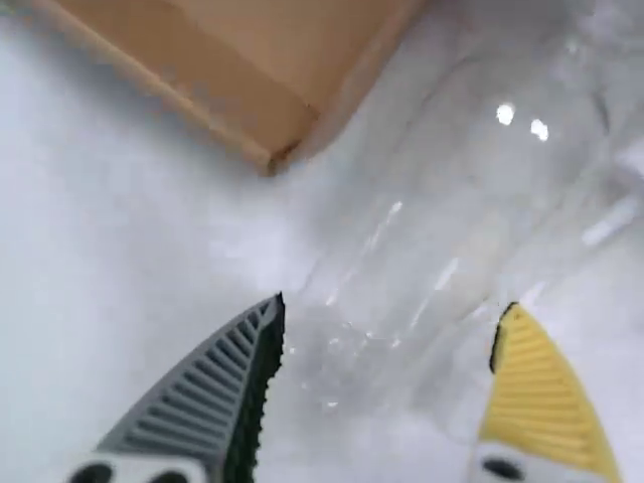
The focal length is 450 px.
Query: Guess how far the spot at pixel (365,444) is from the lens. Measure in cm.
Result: 17.0
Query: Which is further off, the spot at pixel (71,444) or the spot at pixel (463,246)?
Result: spot at pixel (71,444)
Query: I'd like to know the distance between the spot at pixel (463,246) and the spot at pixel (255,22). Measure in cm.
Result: 10.0
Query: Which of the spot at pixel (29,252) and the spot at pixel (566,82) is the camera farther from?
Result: spot at pixel (29,252)
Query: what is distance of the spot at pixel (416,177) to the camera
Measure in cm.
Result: 13.8
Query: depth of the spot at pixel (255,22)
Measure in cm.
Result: 15.2
